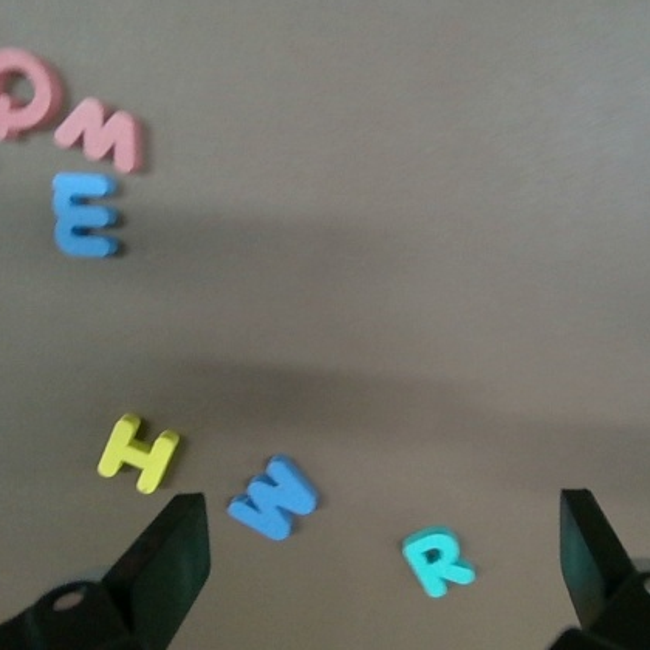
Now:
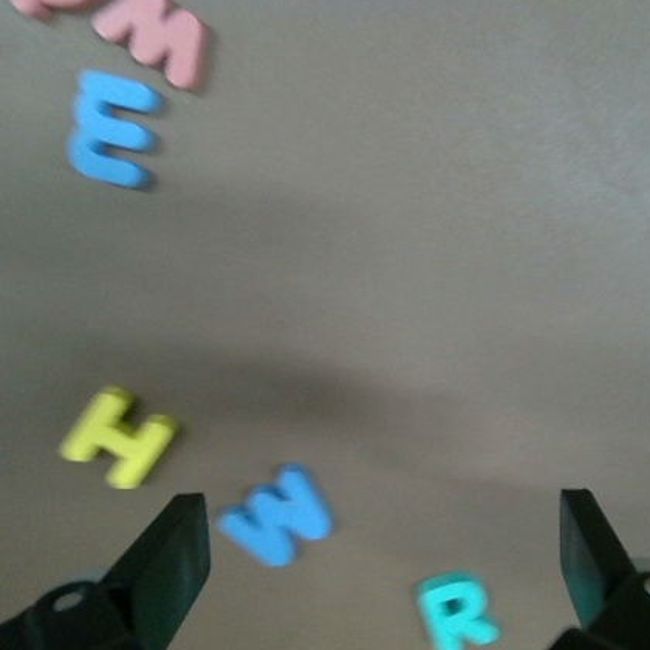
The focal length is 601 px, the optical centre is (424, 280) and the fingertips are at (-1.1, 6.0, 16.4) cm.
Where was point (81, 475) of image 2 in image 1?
[115, 486]
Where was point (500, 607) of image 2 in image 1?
[476, 553]
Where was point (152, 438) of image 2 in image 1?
[162, 450]
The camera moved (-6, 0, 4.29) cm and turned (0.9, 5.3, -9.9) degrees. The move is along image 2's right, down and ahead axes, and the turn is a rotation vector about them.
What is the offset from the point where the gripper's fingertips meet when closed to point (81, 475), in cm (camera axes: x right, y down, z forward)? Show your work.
Same point in image 1: (115, 486)
Lens distortion: small
With the camera's turn undone = (115, 486) rotated by (-0.9, -5.3, 9.9) degrees = (5, 444)
Shift in x = 5 - 81 = -76 px
Pixels from centre = 5 - 424 = -419 px
Depth = (focal length · move right - pixels from centre · move ahead) / shift = (601 · (-6) - (-419) · 4.29) / (-76) = (-3606 - (-1797.51)) / (-76) = -1808.49 / (-76) = 23.8 cm
Right of the camera ≈ -13.8 cm
Down from the camera ≈ 7.8 cm
From the fingertips = (right, down, depth) - fingertips = (-13.8, 7.8, 23.8) - (-1.1, 6.0, 16.4) = (-12.7, 1.8, 7.4) cm
If I closed now, would that point be between the fingertips? no
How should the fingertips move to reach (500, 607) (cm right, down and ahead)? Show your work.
Same point in image 1: (476, 553)
Lens distortion: small
With the camera's turn undone = (476, 553) rotated by (-0.9, -5.3, 9.9) degrees = (372, 565)
Shift in x = 372 - 500 = -128 px
Pixels from centre = 372 - 424 = -52 px
Depth = (focal length · move right - pixels from centre · move ahead) / shift = (601 · (-6) - (-52) · 4.29) / (-128) = (-3606 - (-223.08)) / (-128) = -3382.92 / (-128) = 26.4 cm
Right of the camera ≈ 3.4 cm
Down from the camera ≈ 14.5 cm
From the fingertips = (right, down, depth) - fingertips = (3.4, 14.5, 26.4) - (-1.1, 6.0, 16.4) = (4.5, 8.5, 10.0) cm
If I closed now, would that point be between the fingertips? no
